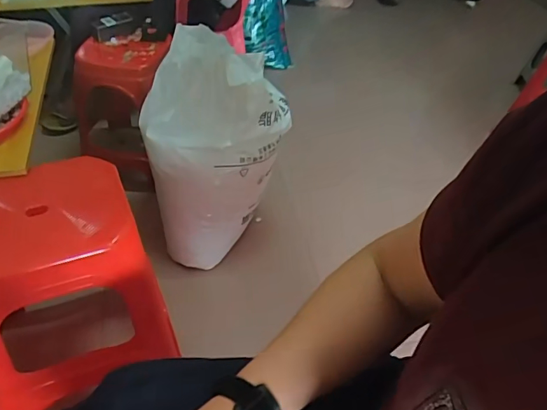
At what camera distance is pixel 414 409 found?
285 millimetres

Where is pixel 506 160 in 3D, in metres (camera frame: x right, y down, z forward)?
(0.125, -0.025, 0.274)

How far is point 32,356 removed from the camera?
1.069 metres

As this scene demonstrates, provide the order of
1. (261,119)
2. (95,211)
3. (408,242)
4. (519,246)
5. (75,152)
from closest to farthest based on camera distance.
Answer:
(519,246), (408,242), (95,211), (261,119), (75,152)

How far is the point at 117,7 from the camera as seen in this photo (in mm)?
1514

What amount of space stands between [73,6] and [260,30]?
82.6 cm

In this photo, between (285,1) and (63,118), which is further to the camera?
(285,1)

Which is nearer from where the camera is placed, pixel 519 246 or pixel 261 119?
pixel 519 246

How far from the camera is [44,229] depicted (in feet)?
2.484

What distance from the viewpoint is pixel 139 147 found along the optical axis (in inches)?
67.47

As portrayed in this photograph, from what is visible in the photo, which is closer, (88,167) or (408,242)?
(408,242)

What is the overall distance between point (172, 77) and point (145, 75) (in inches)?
10.89

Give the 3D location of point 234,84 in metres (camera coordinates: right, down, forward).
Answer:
(-0.088, -0.260, 1.002)

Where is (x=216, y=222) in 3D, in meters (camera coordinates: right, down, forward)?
(-0.159, 0.046, 1.253)

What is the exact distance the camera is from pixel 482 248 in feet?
0.913

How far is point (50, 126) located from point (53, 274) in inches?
49.56

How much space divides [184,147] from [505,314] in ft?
3.063

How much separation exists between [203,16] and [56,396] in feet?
4.781

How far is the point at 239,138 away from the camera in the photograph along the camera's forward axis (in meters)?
1.098

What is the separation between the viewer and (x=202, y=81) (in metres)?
0.991

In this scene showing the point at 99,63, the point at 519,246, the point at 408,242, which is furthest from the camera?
the point at 99,63

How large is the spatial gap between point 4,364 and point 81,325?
350 millimetres

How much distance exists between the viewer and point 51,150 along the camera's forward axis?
69.57 inches
